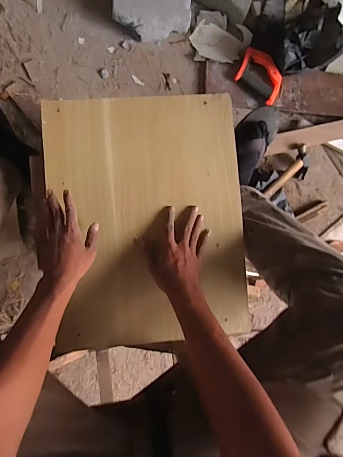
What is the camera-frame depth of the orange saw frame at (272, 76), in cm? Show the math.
Opposite edges: (242, 60), (280, 90)
Actual span across the view ≈ 13.3 cm
Span in the image = √((280 - 242)² + (90 - 60)²) = 48 px
Focal length ≈ 340 px
Distance from the camera = focal length · actual span / span in the image = 340 · 13.3 / 48 = 94.2 cm
